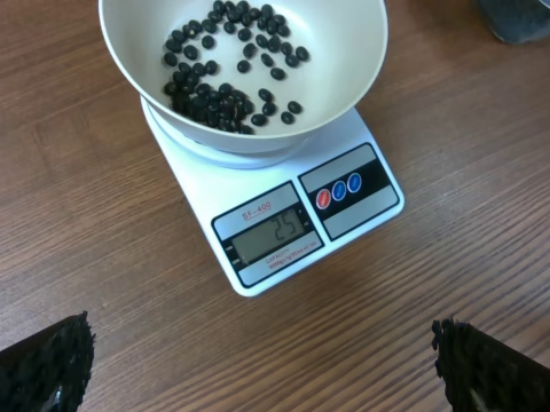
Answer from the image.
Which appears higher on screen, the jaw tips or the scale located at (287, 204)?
The scale located at (287, 204).
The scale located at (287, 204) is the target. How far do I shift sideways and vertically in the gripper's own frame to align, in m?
0.010 m right, 0.047 m down.
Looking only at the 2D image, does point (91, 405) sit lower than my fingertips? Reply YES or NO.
YES.
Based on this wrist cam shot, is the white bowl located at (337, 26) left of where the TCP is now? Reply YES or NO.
NO.
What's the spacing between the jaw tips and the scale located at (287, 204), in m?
0.184 m.
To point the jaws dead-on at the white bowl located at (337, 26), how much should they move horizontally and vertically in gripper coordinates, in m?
0.046 m right, 0.071 m up.
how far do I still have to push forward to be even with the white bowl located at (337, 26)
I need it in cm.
22.7 cm.
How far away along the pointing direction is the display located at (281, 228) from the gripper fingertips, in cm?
16.7 cm.
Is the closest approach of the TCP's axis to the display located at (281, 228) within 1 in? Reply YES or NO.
NO.
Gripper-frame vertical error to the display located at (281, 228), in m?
0.062 m down.
